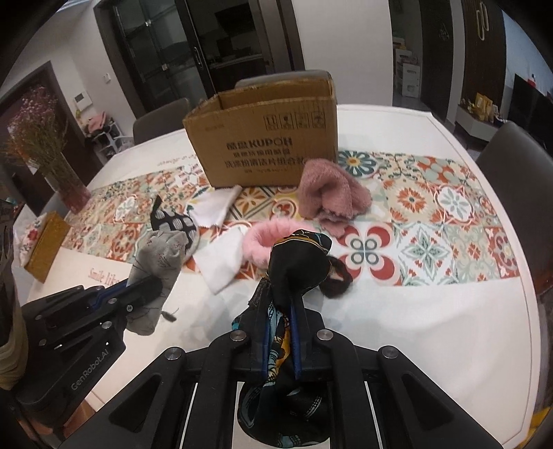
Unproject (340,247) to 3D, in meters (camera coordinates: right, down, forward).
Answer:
(0.079, 0.012, 0.271)

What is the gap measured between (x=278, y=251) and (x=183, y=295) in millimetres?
214

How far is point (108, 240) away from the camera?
386 millimetres

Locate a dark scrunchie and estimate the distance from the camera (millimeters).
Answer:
(337, 276), 238 millimeters

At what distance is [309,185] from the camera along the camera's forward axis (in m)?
0.273

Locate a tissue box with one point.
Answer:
(45, 241)

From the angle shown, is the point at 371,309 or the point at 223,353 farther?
the point at 371,309

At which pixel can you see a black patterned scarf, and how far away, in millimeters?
(297, 259), 116 millimeters

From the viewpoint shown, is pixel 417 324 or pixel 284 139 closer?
pixel 417 324

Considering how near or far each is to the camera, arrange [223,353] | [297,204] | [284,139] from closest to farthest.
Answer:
[223,353] < [284,139] < [297,204]

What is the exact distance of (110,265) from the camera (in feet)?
1.104

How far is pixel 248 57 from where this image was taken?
7.651 feet

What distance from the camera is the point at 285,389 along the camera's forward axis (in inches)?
2.93

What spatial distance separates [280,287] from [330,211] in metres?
0.201

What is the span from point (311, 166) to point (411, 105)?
3.204 m

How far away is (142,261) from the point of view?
0.134 meters

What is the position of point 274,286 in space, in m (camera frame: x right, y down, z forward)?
(-0.003, 0.025, 0.109)

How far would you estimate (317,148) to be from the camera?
278 mm

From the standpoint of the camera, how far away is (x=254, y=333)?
0.086 m

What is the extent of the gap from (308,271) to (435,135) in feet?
1.869
